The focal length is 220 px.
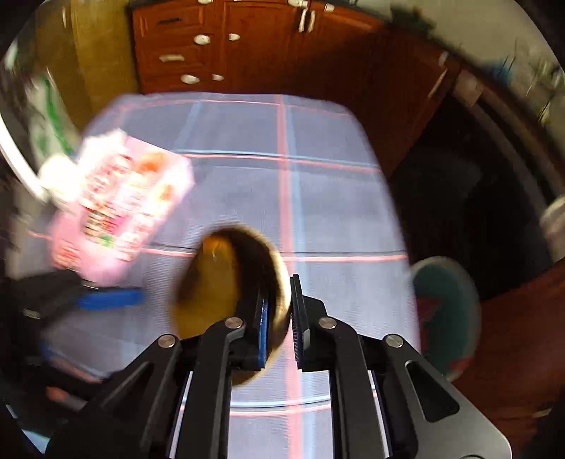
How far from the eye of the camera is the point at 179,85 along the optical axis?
85.9 cm

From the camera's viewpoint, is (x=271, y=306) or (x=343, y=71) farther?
(x=343, y=71)

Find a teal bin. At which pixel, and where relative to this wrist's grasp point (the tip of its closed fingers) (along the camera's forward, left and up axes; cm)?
[447,311], offset (20.3, -34.5, -13.2)

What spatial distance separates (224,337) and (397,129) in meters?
0.938

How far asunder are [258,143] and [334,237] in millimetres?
181

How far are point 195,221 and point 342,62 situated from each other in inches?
41.78

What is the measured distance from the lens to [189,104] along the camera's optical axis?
0.351m

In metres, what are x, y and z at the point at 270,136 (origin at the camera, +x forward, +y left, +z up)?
(0.328, 0.016, 0.148)

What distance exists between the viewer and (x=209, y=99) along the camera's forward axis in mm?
369

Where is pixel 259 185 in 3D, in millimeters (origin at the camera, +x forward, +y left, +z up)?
(273, 26, 56)

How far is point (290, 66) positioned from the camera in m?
0.838

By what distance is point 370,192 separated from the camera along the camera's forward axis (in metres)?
0.304

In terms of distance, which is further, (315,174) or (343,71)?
(343,71)

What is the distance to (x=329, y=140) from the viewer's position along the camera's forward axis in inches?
13.81

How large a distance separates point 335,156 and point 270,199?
0.145 metres

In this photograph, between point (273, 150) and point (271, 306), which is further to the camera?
point (273, 150)

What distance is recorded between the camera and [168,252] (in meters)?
0.209

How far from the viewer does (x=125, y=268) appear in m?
0.190
